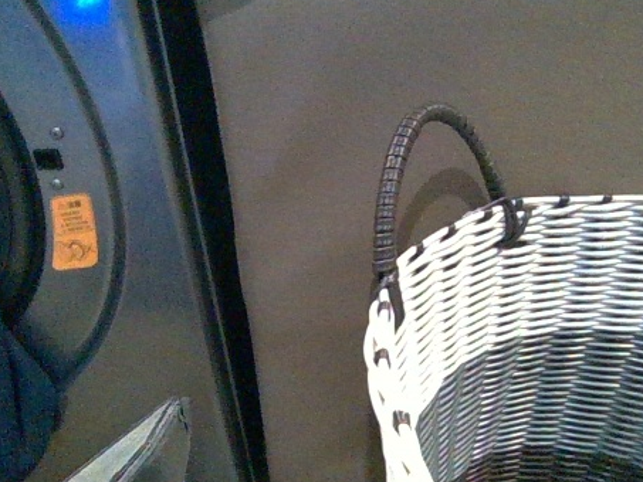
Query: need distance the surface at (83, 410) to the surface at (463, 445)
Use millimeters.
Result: 355
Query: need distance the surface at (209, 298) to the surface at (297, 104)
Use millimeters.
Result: 181
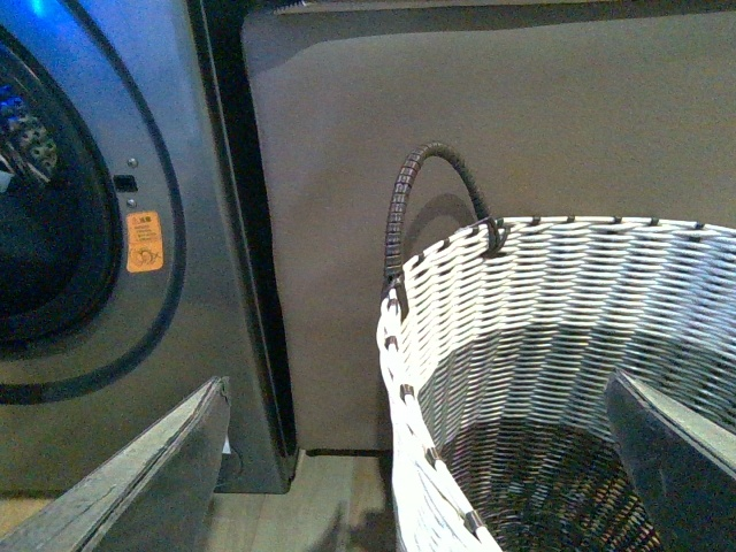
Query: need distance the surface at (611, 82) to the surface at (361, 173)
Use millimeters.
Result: 215
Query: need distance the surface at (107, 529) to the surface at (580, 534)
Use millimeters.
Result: 651
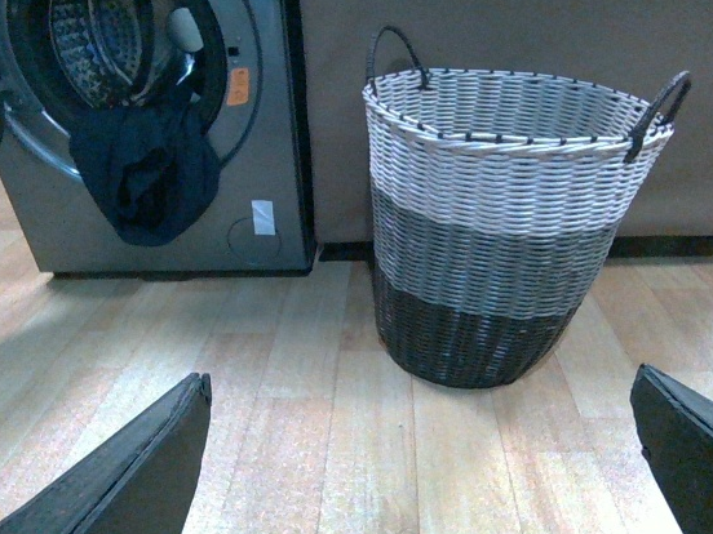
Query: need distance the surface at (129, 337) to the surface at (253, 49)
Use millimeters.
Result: 570
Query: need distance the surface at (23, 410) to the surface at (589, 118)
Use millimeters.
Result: 1035
